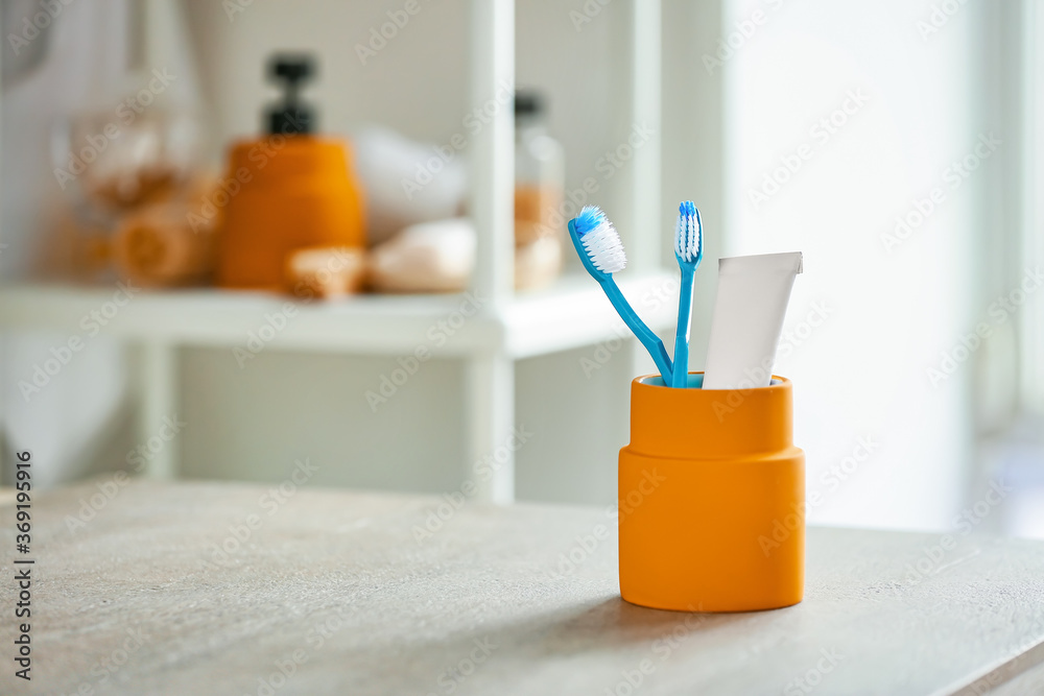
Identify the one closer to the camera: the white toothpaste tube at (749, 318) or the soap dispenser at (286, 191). the white toothpaste tube
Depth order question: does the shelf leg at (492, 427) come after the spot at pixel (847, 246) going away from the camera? no
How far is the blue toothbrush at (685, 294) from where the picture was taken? around 0.82 m
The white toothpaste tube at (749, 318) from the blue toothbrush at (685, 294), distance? around 0.03 m
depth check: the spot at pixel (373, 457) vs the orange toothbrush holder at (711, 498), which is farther the spot at pixel (373, 457)
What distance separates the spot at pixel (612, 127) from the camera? around 1.53 m
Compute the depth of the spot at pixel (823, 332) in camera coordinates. around 1.68 m
